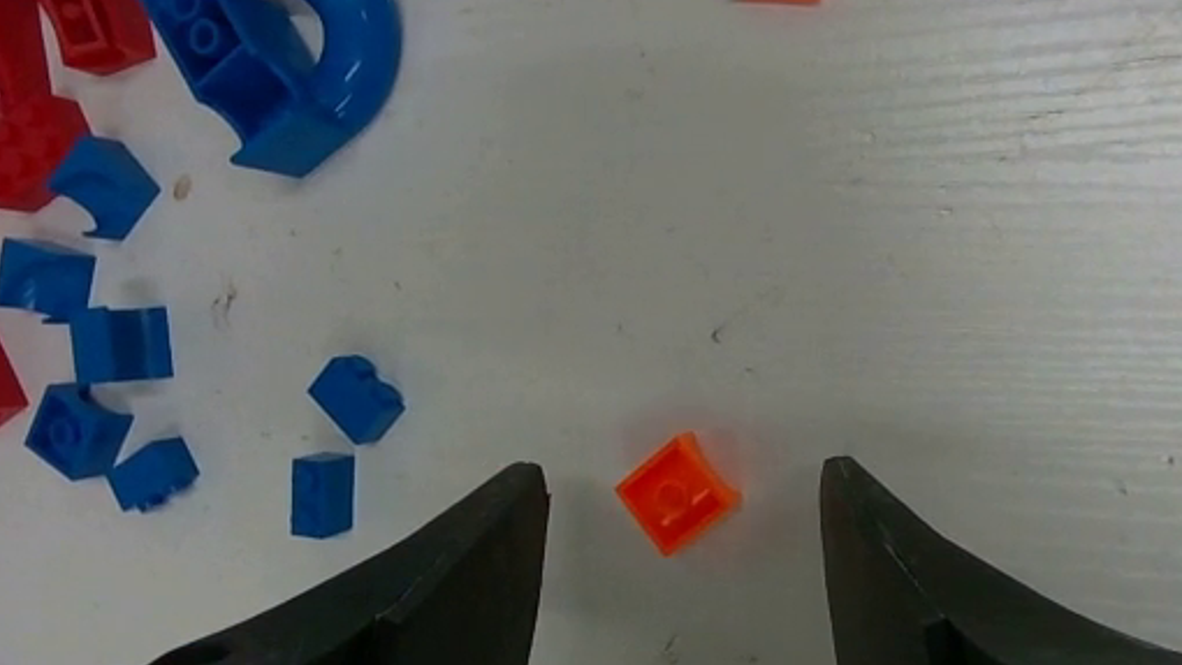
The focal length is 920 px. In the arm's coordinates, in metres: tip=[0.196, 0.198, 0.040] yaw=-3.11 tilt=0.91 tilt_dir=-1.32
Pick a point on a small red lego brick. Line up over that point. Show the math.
Small red lego brick: at (675, 494)
Going straight down, the gripper lands at: (706, 469)
Offset right in the image ~ -0.006 m
Offset up in the image ~ -0.004 m
Image right, in the arm's axes = (cos(yaw), sin(yaw)) = (cos(-3.11), sin(-3.11)) = (-1.000, -0.032)
Image up, in the arm's axes = (-sin(yaw), cos(yaw)) = (0.032, -1.000)
Move = offset right * image right + offset up * image up = -0.006 * (-1.000, -0.032) + (-0.004) * (0.032, -1.000) = (0.006, 0.004) m
Goal = tip + move = (0.196, 0.198) + (0.006, 0.004) = (0.202, 0.202) m
Length of the move = sqrt(0.006**2 + 0.004**2) = 0.007 m
Already lined up (within 0.02 m)? 0.007 < 0.02, so yes
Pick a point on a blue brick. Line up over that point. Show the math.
Blue brick: at (320, 476)
Going straight down, the gripper lands at: (706, 469)
Offset right in the image ~ -0.080 m
Offset up in the image ~ -0.002 m
Image right, in the arm's axes = (cos(yaw), sin(yaw)) = (cos(-3.11), sin(-3.11)) = (-1.000, -0.032)
Image up, in the arm's axes = (-sin(yaw), cos(yaw)) = (0.032, -1.000)
Move = offset right * image right + offset up * image up = -0.080 * (-1.000, -0.032) + (-0.002) * (0.032, -1.000) = (0.080, 0.005) m
Goal = tip + move = (0.196, 0.198) + (0.080, 0.005) = (0.276, 0.203) m
Length of the move = sqrt(0.080**2 + 0.005**2) = 0.080 m
Already lined up (within 0.02 m)? 0.080 >= 0.02, so no
